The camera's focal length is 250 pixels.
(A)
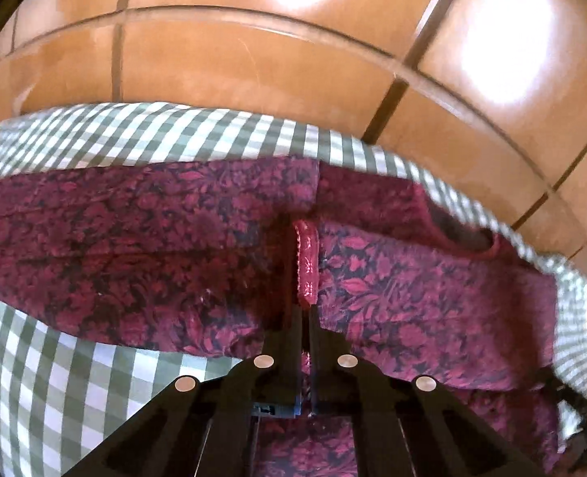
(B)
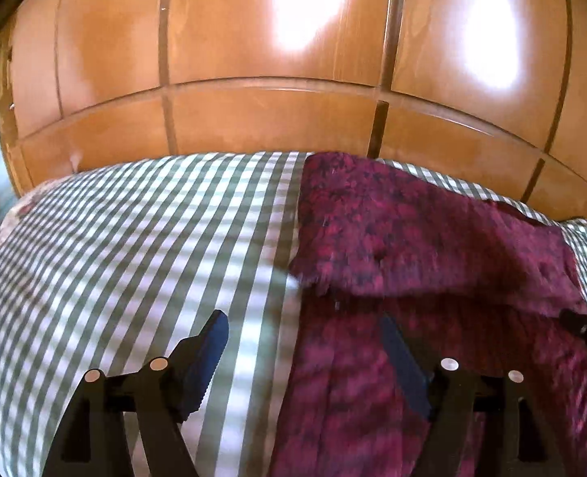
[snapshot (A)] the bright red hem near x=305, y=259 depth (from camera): 0.132 m.
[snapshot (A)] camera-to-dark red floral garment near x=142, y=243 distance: 0.134 m.
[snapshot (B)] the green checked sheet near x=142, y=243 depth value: 0.253 m.
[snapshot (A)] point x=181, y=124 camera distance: 0.234 m.
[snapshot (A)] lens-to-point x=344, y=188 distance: 0.210 m.
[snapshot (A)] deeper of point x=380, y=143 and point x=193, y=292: Point x=380, y=143.
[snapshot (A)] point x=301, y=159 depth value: 0.212 m.
